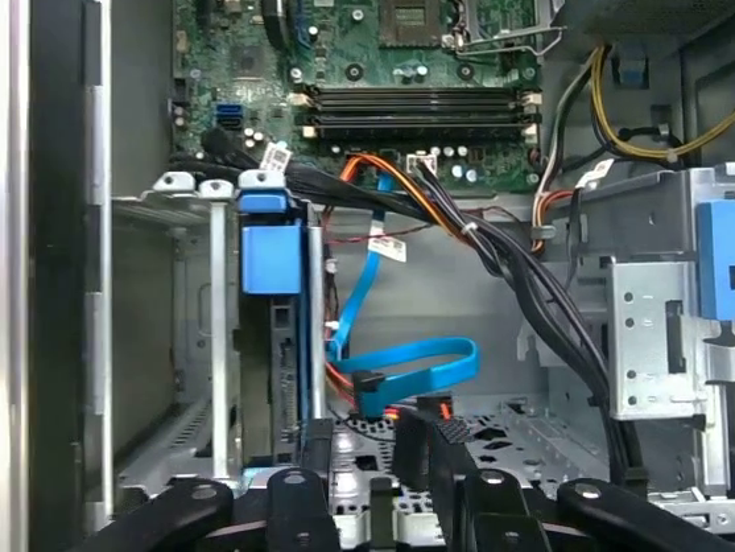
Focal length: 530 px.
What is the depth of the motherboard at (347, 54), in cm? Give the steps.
Actual span ≈ 24.5 cm
Endpoints: (174, 51), (539, 58)
Span in the image = sqrt((539 - 174)^2 + (58 - 51)^2) = 365 px
Depth = focal length * actual span / span in the image = 530 * 24.5 / 365 = 35.6 cm
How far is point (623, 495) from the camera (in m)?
0.106
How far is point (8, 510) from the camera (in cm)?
17.6
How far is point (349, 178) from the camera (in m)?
0.306
